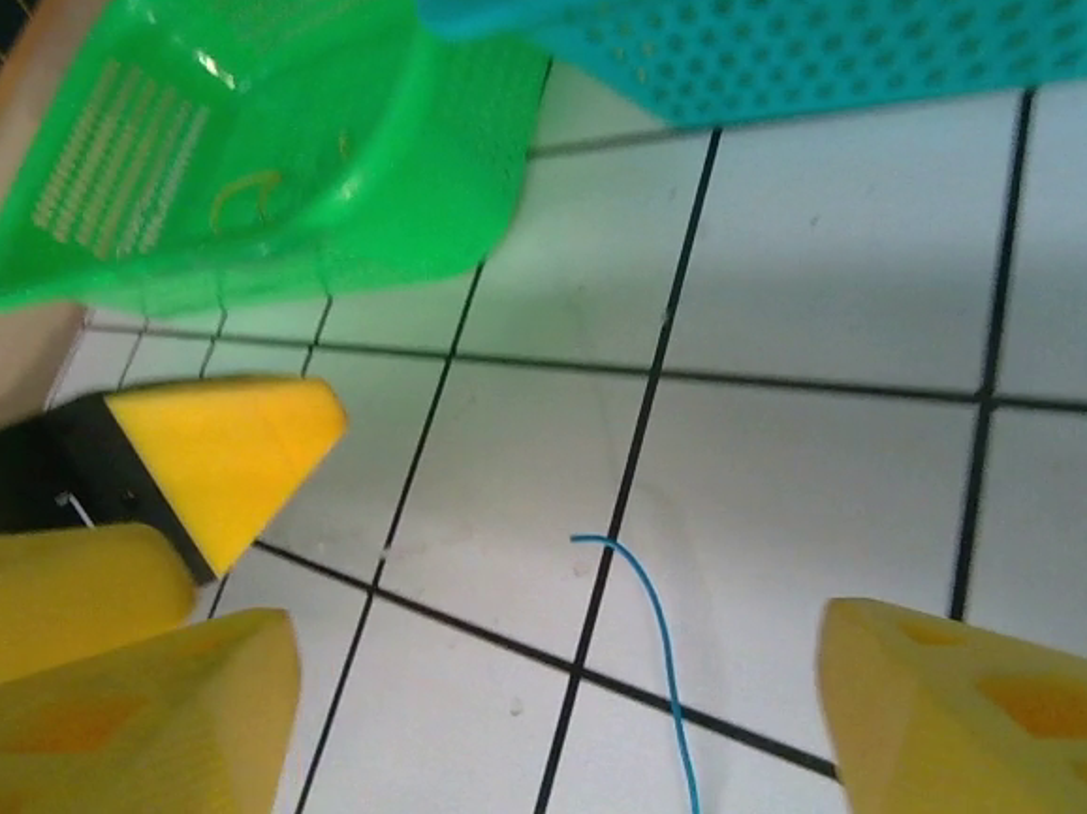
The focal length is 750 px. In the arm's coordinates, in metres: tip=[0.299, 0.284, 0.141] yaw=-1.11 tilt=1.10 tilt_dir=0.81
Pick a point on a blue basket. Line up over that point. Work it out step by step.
Blue basket: pixel (719, 15)
Spot straight below the gripper: (843, 718)
Offset right in the image ≈ 0.025 m, after correcting for the viewing angle (in raw pixels, the point is left of the landing spot)
Offset up in the image ≈ 0.167 m
Image right, in the arm's axes = (cos(yaw), sin(yaw)) = (cos(-1.11), sin(-1.11)) = (0.445, -0.896)
Image up, in the arm's axes = (-sin(yaw), cos(yaw)) = (0.896, 0.445)
Move = offset right * image right + offset up * image up = 0.025 * (0.445, -0.896) + 0.167 * (0.896, 0.445) = (0.161, 0.052) m
Target = tip + move = (0.299, 0.284) + (0.161, 0.052) = (0.460, 0.336) m
Length of the move = sqrt(0.161^2 + 0.052^2) = 0.169 m
Lined up already (within 0.02 m)? 0.169 >= 0.02, so no
